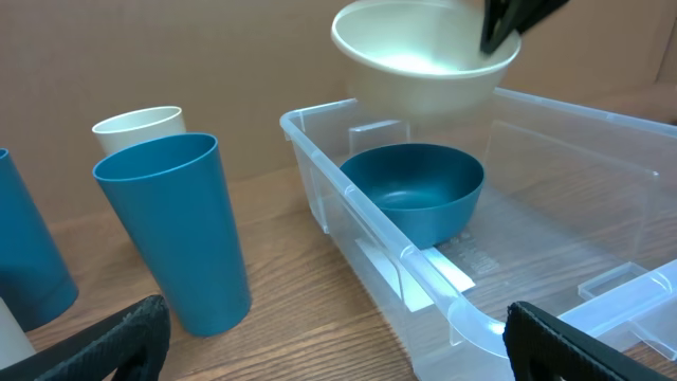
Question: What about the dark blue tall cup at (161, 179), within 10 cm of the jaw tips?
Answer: No.

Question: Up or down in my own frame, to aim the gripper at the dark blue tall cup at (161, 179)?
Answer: Move the gripper down.

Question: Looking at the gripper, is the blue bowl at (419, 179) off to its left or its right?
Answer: Right, no doubt.

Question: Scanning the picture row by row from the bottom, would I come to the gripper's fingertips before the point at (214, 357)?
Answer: No.

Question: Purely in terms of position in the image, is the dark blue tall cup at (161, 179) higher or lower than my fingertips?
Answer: The dark blue tall cup at (161, 179) is higher in the image.

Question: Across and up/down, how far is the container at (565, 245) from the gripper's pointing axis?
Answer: Move 24.0 cm right and 13.8 cm down.

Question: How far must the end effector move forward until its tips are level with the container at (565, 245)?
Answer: Approximately 23.1 cm.

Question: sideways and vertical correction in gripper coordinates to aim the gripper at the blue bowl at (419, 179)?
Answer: Move 10.7 cm right and 11.7 cm down.

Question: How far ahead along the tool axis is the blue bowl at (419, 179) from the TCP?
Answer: That'd be 35.4 cm.

